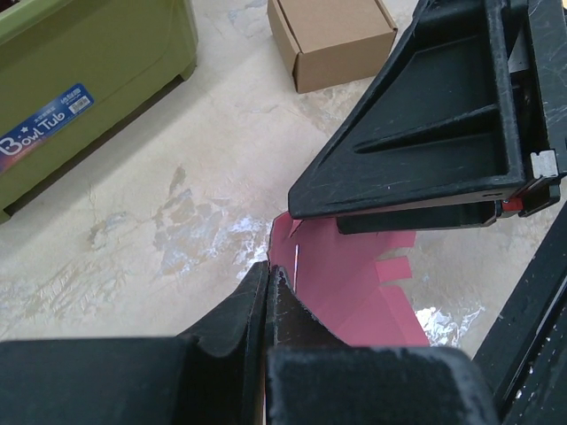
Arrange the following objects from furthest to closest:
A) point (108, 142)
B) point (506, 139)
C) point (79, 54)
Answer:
1. point (108, 142)
2. point (79, 54)
3. point (506, 139)

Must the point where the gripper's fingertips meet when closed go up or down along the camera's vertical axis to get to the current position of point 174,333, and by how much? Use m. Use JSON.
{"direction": "down", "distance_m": 0.082}

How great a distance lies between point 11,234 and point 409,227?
37.7 centimetres

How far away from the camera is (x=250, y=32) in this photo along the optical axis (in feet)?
1.45

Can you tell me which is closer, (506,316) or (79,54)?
(79,54)

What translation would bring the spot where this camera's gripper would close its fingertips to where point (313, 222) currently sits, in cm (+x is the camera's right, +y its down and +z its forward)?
(2.2, -2.0, 4.7)

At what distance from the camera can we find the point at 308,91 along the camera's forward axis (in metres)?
0.41

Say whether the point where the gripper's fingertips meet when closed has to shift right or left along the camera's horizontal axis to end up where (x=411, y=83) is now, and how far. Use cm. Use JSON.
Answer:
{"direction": "right", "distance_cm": 5.2}

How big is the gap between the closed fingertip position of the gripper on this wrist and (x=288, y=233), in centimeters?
2.6

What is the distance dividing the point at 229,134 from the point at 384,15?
211 millimetres

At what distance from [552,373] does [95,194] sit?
46.2cm

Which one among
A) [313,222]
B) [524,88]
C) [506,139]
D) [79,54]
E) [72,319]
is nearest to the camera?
[506,139]

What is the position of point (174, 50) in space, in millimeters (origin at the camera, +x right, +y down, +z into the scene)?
(-120, -172, 358)

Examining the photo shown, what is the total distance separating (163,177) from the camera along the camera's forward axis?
36.5cm

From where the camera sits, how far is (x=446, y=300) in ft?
1.05

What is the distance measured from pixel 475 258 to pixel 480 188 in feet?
0.89

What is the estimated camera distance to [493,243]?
0.34 metres

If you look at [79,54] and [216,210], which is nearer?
[79,54]

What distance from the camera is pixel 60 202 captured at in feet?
1.17

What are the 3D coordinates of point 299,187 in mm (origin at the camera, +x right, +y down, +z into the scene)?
(4, -11, 137)

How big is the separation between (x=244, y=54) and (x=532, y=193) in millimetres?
382

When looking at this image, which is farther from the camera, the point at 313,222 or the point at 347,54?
the point at 347,54

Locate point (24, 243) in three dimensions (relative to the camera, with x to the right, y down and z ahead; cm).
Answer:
(-26.3, 2.8, 33.9)

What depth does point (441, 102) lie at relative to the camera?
11.7 cm

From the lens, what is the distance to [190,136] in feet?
1.26

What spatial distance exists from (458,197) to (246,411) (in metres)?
0.09

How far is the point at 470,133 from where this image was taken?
0.11 m
